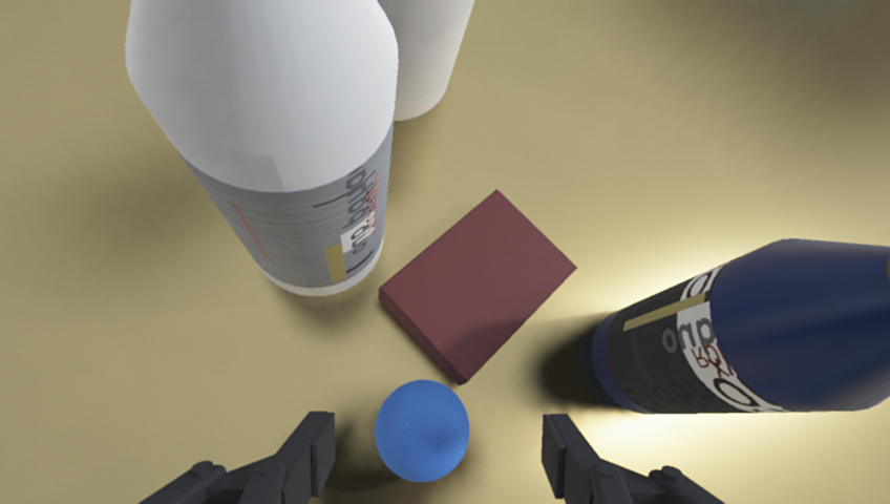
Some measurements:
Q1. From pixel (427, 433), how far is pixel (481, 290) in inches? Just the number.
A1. 2.8

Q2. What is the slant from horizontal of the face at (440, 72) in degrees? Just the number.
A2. 86

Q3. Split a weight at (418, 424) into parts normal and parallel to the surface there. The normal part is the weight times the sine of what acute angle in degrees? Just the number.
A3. 78

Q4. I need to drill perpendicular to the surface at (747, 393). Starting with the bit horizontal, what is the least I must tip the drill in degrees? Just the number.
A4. 0

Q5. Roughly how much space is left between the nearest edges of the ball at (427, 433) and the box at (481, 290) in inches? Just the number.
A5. 0.3

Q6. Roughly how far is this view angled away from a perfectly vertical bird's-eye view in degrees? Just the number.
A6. 23

